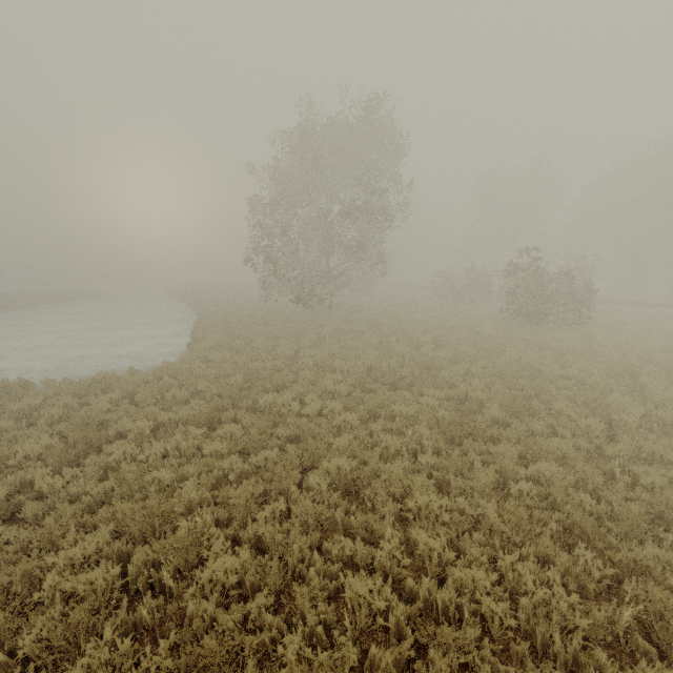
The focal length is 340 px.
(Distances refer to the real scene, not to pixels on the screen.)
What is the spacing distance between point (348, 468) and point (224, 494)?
2225 mm

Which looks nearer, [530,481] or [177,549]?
[177,549]

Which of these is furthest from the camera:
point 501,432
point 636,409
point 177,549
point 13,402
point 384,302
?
point 384,302

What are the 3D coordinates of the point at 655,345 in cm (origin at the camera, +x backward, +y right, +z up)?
(-1549, 1469, -41)

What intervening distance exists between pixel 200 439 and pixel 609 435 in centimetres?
993

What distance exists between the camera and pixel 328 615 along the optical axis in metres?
3.99

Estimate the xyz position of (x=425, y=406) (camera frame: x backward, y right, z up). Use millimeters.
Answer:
(-8875, 2344, -1844)

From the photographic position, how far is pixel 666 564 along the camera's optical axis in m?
4.55

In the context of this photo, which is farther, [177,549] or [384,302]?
[384,302]

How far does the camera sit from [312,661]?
3764mm

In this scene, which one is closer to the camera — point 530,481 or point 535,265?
point 530,481

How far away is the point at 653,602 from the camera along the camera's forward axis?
382 centimetres

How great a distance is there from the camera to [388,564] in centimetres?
446

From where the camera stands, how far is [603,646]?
153 inches

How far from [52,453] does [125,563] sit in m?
3.68

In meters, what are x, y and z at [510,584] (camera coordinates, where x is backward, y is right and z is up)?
(-4.50, 2.33, -3.31)

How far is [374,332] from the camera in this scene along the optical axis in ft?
57.7

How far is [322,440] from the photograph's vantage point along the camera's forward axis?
26.5 feet

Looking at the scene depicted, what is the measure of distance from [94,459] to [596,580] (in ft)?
29.6

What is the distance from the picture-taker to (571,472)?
6578 mm

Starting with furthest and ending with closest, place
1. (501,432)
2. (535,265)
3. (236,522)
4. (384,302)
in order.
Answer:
1. (384,302)
2. (535,265)
3. (501,432)
4. (236,522)

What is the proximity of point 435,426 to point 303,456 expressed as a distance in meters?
3.54
